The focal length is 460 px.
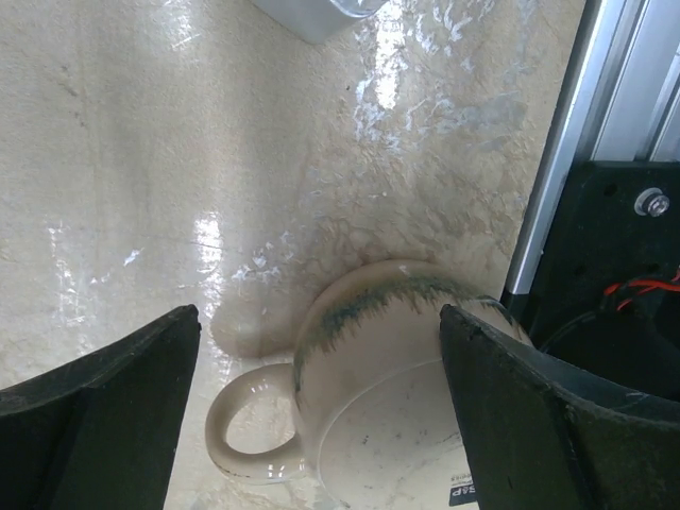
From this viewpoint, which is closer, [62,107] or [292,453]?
[62,107]

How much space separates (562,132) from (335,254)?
10.8cm

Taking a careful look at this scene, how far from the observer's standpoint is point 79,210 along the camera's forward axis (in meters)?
0.172

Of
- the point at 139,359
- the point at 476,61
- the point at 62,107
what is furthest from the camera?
the point at 476,61

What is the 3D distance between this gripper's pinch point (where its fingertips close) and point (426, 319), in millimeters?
41

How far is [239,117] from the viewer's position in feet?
0.553

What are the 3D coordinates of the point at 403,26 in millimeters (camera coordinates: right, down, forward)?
(22, -81, 165)

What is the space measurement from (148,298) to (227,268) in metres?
0.037

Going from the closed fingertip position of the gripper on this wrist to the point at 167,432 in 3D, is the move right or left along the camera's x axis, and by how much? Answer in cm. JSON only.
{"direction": "left", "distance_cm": 3.7}

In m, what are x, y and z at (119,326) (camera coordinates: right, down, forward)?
(-0.098, 0.032, 0.200)

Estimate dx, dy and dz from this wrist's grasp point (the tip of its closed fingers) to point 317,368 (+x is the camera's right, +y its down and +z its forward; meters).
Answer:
(-0.001, 0.013, 0.021)

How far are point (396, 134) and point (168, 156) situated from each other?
0.289 ft

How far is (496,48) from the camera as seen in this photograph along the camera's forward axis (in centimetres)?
17.5

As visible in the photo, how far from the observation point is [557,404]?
0.253 ft

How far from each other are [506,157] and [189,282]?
0.145 meters

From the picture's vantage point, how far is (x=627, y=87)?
0.618 feet

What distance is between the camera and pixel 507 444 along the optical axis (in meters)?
0.097

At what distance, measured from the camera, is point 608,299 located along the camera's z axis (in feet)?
0.771

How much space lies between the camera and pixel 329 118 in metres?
0.175

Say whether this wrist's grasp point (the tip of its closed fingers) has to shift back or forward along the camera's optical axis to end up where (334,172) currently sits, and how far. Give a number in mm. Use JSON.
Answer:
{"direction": "forward", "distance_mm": 38}

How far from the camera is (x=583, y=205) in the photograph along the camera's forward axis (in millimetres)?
208

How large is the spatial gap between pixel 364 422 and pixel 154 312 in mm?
106

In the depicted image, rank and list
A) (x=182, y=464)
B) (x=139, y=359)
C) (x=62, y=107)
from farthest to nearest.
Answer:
(x=182, y=464)
(x=62, y=107)
(x=139, y=359)

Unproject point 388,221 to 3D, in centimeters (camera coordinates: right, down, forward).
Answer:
(2.1, -1.4, 20.2)

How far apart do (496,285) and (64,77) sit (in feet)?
0.661

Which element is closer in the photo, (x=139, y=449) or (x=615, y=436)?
(x=615, y=436)

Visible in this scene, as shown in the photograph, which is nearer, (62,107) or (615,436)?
(615,436)
